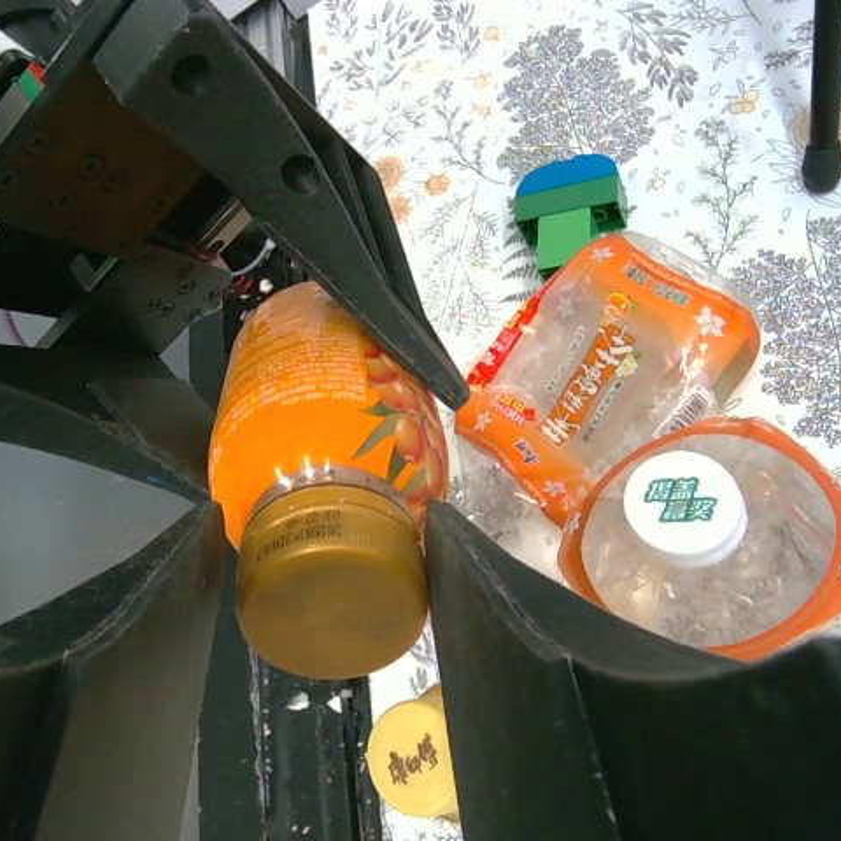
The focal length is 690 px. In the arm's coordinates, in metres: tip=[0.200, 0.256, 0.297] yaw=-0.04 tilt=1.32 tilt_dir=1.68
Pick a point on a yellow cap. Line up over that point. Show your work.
Yellow cap: pixel (332, 605)
Going straight down, the gripper lands at: (323, 516)
Gap right in the image ~ 0.005 m
Gap up in the image ~ -0.020 m
Image right, in the arm's axes = (cos(yaw), sin(yaw)) = (cos(-0.04), sin(-0.04)) = (0.999, -0.040)
Image up, in the arm's axes = (-sin(yaw), cos(yaw)) = (0.040, 0.999)
Move = gap right * image right + gap up * image up = 0.005 * (0.999, -0.040) + (-0.020) * (0.040, 0.999) = (0.004, -0.020) m
New position = tip + move = (0.200, 0.256) + (0.004, -0.020) = (0.204, 0.236) m
Length of the move = sqrt(0.004**2 + (-0.020)**2) = 0.02040 m
Already lined up (within 0.02 m)? 0.02040 >= 0.02, so no
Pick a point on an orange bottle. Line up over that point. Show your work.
Orange bottle: pixel (326, 454)
Going straight down, the gripper lands at: (323, 516)
Gap right in the image ~ 0.002 m
Gap up in the image ~ 0.013 m
Image right, in the arm's axes = (cos(yaw), sin(yaw)) = (cos(-0.04), sin(-0.04)) = (0.999, -0.040)
Image up, in the arm's axes = (-sin(yaw), cos(yaw)) = (0.040, 0.999)
Move = gap right * image right + gap up * image up = 0.002 * (0.999, -0.040) + 0.013 * (0.040, 0.999) = (0.003, 0.013) m
New position = tip + move = (0.200, 0.256) + (0.003, 0.013) = (0.203, 0.269) m
Length of the move = sqrt(0.003**2 + 0.013**2) = 0.013 m
Already lined up (within 0.02 m)? 0.013 < 0.02, so yes
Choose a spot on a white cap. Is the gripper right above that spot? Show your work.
White cap: pixel (685, 507)
Going straight down, the gripper lands at: (323, 516)
Gap right in the image ~ 0.067 m
Gap up in the image ~ 0.013 m
Image right, in the arm's axes = (cos(yaw), sin(yaw)) = (cos(-0.04), sin(-0.04)) = (0.999, -0.040)
Image up, in the arm's axes = (-sin(yaw), cos(yaw)) = (0.040, 0.999)
Move = gap right * image right + gap up * image up = 0.067 * (0.999, -0.040) + 0.013 * (0.040, 0.999) = (0.067, 0.010) m
New position = tip + move = (0.200, 0.256) + (0.067, 0.010) = (0.267, 0.266) m
Length of the move = sqrt(0.067**2 + 0.010**2) = 0.068 m
Lined up (within 0.02 m)? 0.068 >= 0.02, so no
